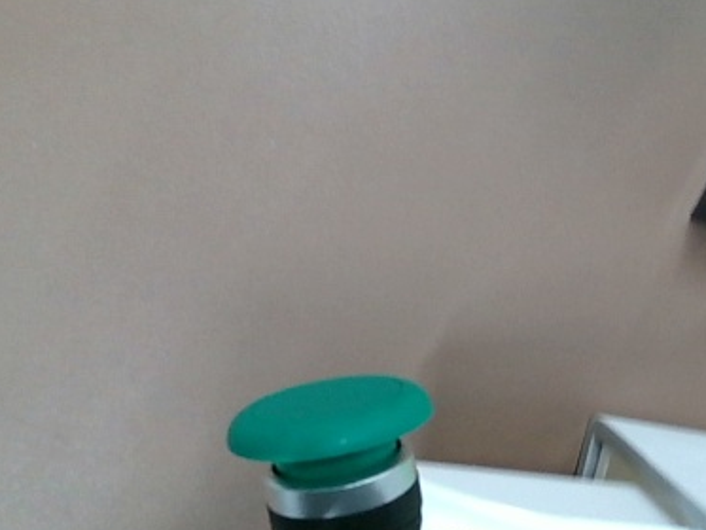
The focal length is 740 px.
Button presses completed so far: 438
Less than 7.4 centimetres between the lens and the green-capped button @ (332,462)?
Answer: No.
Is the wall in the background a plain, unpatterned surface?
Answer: Yes, the wall is plain and unpatterned.
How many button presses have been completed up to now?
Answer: So far, 438 button presses have been completed.
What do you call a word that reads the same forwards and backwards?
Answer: A palindrome
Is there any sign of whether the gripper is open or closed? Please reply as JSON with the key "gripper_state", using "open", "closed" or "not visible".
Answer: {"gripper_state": "not visible"}
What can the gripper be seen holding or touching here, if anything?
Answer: Nothing that can be seen
